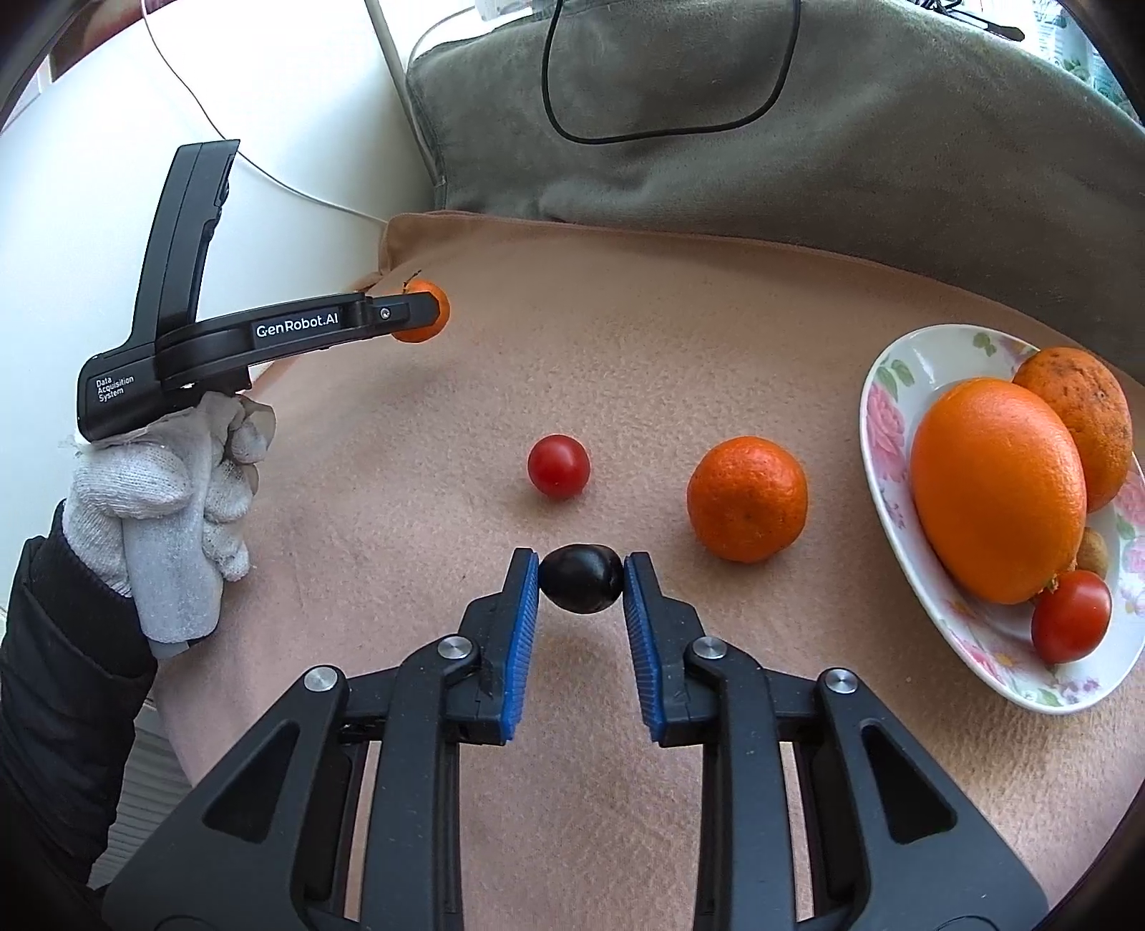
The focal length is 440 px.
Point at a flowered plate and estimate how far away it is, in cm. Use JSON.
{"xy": [887, 402], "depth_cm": 13.8}
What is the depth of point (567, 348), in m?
0.24
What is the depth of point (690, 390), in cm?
19.6
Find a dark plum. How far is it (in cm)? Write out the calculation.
Pixel: (582, 576)
Edges: (580, 543), (580, 614)
Size in pixels = 614 - 543 = 71 px
Physical size ≈ 2.0 cm
Depth = focal length × physical size / size in pixels = 440 × 2.0 / 71 = 12.4 cm
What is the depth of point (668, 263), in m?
0.27
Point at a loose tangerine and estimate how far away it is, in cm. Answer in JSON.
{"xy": [747, 498], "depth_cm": 12.3}
